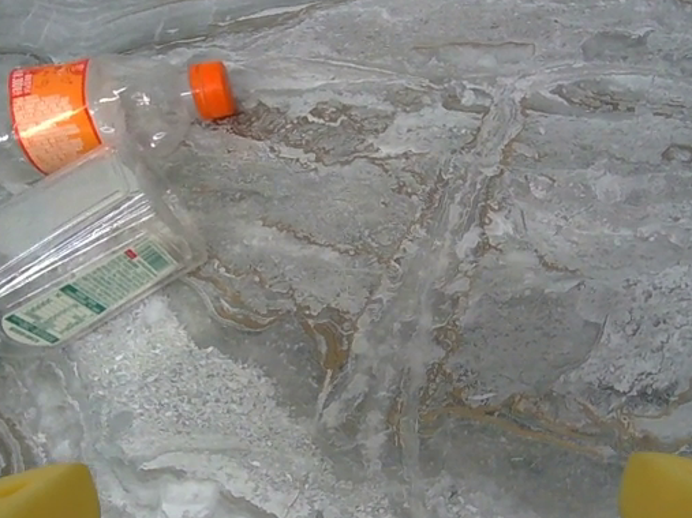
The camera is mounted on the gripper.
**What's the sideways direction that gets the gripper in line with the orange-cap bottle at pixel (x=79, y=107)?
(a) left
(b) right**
a

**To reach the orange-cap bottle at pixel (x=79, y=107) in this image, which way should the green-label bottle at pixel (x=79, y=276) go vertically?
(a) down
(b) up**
b

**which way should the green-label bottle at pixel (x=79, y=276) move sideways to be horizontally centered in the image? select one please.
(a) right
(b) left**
a

